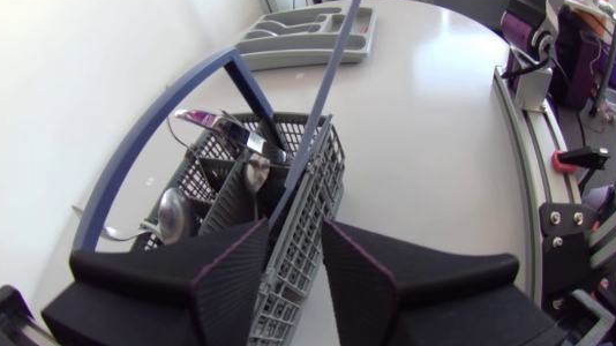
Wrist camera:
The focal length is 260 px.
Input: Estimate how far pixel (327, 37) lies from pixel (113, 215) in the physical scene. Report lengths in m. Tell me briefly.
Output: ~0.61 m
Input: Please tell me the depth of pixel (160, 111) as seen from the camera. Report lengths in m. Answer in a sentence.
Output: Its depth is about 0.15 m.
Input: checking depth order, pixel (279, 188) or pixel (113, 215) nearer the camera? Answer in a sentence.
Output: It's pixel (279, 188).
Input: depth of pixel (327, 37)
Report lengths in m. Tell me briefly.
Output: Close to 0.54 m.
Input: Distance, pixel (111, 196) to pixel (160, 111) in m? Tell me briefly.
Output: Straight line: 0.06 m.
